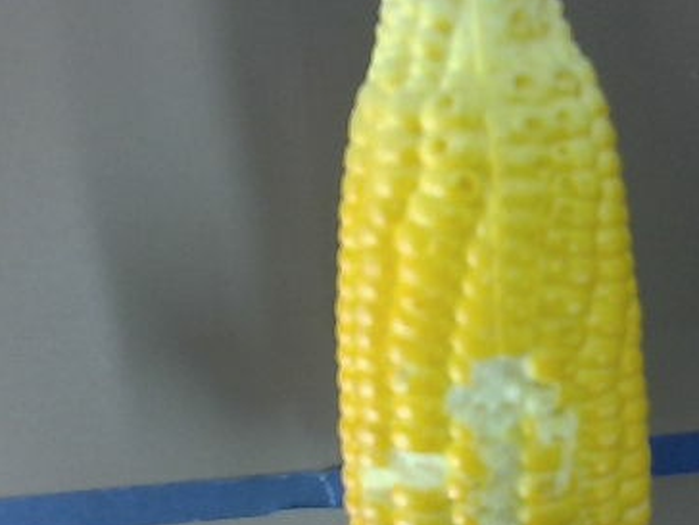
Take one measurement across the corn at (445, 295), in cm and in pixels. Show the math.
Physical size ≈ 4.2 cm
Edge pixels: (339, 300), (635, 288)
Apparent size = √((635 − 339)² + (300 − 288)²) = 296 px
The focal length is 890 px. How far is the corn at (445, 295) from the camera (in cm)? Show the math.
Distance from the camera = focal length × physical size / apparent size = 890 × 4.2 / 296 = 12.6 cm
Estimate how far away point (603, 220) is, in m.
0.122
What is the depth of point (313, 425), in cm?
19.2
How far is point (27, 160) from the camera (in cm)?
17.6
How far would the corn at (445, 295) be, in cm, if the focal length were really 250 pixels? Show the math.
Distance from the camera = focal length × physical size / apparent size = 250 × 4.2 / 296 = 3.5 cm
